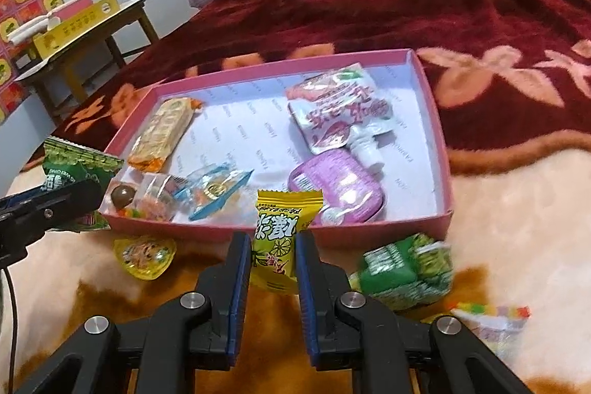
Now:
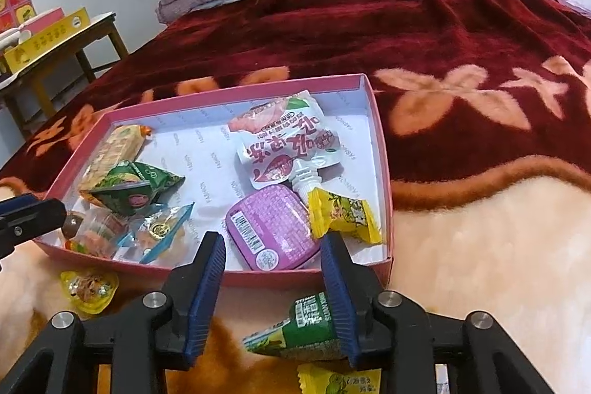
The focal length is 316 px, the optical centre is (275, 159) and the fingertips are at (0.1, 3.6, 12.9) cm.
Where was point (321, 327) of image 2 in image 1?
[395, 273]
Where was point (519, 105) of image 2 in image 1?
[552, 83]
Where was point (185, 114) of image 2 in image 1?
[236, 87]
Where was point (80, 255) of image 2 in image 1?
[135, 221]
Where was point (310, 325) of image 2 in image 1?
[383, 272]
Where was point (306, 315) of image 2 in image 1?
[378, 263]
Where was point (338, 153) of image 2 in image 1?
[392, 121]
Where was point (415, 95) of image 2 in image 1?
[457, 71]
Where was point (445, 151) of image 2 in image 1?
[488, 122]
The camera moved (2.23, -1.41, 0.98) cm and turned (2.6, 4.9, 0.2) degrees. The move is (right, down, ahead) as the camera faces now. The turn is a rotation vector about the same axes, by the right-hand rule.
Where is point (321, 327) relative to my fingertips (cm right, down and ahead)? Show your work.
Match in image 1: (395, 273)
Lens distortion: too large to triangulate
Depth ≈ 11.4 cm
Right of the camera ≈ 1.8 cm
Down from the camera ≈ 6.8 cm
Offset = (right, down, depth) - fingertips = (1.8, 6.8, 11.4) - (0.1, 3.6, 12.9) = (1.7, 3.2, -1.5) cm
Between the fingers? no
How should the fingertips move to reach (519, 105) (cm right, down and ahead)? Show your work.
Match in image 1: (552, 83)
Lens distortion: too large to triangulate
Depth ≈ 22.6 cm
Right of the camera ≈ 22.8 cm
Down from the camera ≈ -5.0 cm
Offset = (right, down, depth) - fingertips = (22.8, -5.0, 22.6) - (0.1, 3.6, 12.9) = (22.7, -8.6, 9.7) cm
Between the fingers? no
